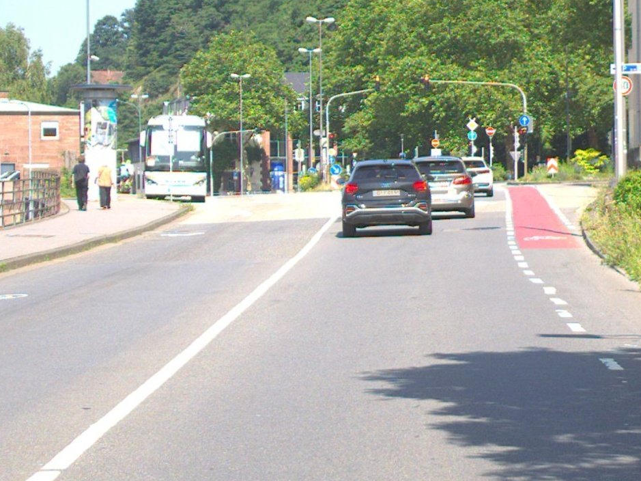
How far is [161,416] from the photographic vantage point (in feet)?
46.2

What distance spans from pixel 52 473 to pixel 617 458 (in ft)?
9.31

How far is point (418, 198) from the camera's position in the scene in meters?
45.0

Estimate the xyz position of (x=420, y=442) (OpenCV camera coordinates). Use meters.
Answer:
(0.54, 1.08, 12.60)

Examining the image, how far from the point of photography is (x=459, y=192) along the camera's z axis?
56.0 metres

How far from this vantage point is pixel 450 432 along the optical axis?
13.1 metres

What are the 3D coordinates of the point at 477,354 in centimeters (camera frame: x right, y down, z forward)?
(122, 88, 1819)

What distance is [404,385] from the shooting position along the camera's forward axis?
1569 centimetres

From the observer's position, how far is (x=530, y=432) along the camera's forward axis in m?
13.0

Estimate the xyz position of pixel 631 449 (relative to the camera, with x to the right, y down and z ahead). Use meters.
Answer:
(1.62, 1.08, 12.16)

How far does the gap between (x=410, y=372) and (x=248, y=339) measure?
3.48 m

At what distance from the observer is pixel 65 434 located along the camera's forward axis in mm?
13183

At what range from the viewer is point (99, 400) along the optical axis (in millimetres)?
15100

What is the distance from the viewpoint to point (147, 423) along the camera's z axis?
13687mm
